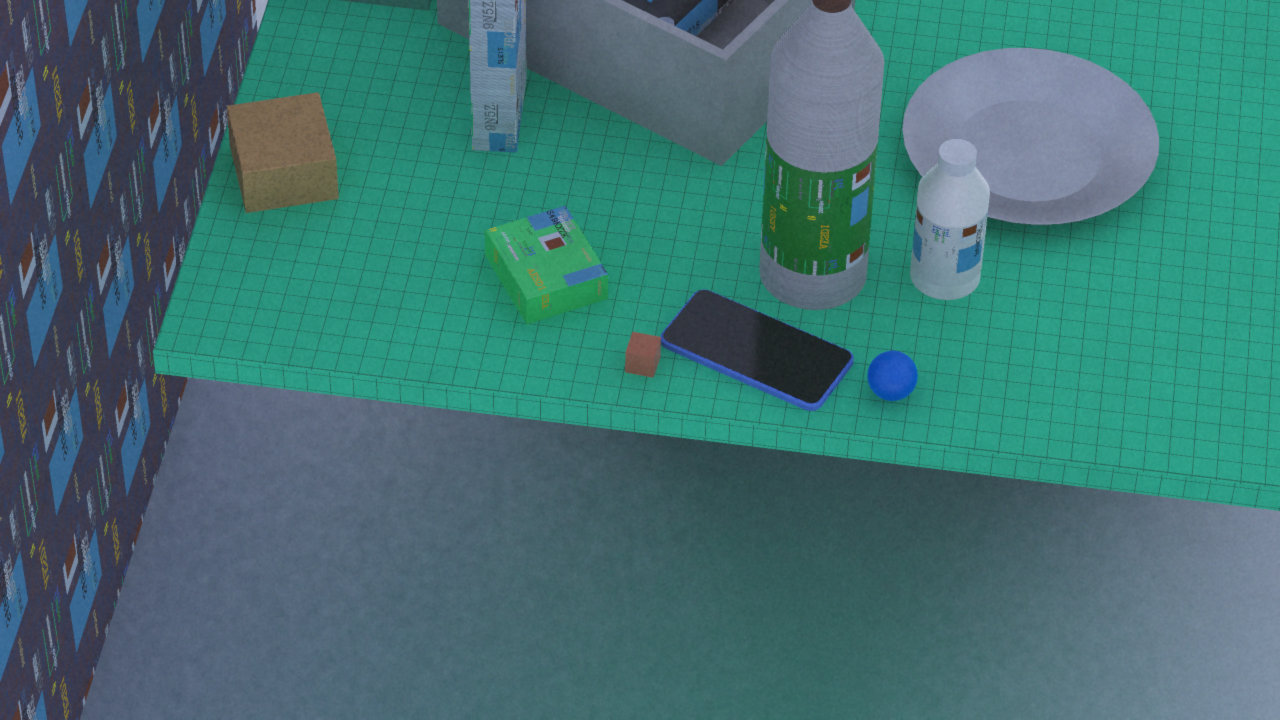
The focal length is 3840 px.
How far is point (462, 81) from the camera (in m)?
3.285
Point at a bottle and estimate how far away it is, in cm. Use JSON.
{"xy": [950, 224], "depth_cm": 305.3}
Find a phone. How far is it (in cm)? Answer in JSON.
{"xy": [757, 349], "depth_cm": 306.3}
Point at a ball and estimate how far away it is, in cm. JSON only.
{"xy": [892, 375], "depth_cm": 301.0}
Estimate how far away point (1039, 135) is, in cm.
324.4
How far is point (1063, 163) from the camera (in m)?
3.221
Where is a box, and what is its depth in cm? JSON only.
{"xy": [546, 264], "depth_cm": 309.4}
